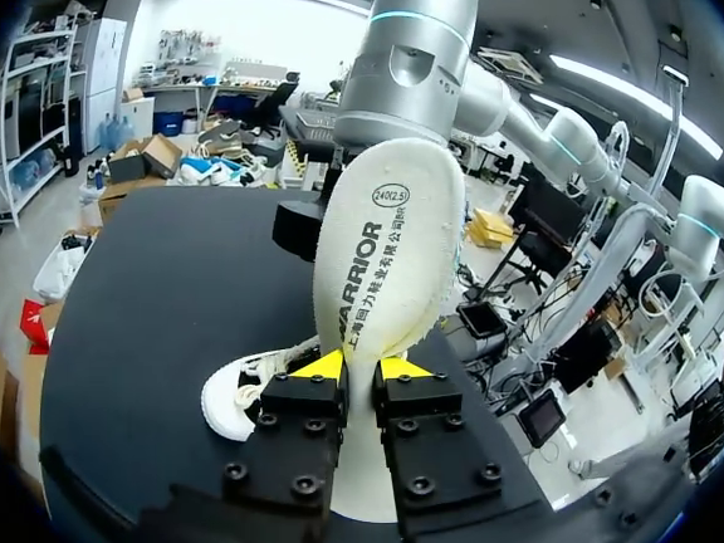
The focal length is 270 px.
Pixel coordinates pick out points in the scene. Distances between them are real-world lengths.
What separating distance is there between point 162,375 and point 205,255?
24.4cm

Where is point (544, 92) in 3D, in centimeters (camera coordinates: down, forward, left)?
(-371.1, 363.5, -389.6)

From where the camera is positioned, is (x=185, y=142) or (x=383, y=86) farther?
(x=185, y=142)

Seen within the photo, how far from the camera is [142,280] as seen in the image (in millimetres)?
336

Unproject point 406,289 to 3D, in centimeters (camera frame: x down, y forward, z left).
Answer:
(0.7, 10.4, -1.8)

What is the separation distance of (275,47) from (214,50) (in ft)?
3.566

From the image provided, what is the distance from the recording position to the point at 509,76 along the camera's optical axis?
12.728ft

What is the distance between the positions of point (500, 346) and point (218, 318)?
1290 mm

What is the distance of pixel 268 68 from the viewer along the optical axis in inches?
128.84

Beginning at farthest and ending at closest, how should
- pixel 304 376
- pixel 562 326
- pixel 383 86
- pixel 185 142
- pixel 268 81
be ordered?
pixel 268 81
pixel 185 142
pixel 562 326
pixel 383 86
pixel 304 376

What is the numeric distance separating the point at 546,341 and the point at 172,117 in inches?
189.72

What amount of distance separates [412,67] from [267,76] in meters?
4.740

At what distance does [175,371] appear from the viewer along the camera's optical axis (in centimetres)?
26.3

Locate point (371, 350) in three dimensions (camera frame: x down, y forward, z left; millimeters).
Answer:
(32, 106, -4)

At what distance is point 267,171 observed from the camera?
1300 millimetres

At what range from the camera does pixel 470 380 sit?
395 mm

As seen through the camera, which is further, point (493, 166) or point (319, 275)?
point (493, 166)

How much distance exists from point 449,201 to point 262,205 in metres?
0.595

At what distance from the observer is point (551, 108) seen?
404.4 centimetres

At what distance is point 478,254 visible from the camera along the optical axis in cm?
250.3

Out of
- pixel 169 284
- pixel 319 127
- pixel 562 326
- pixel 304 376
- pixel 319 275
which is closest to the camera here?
pixel 304 376

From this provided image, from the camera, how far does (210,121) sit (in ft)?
9.773

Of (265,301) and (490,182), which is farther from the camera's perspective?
(490,182)
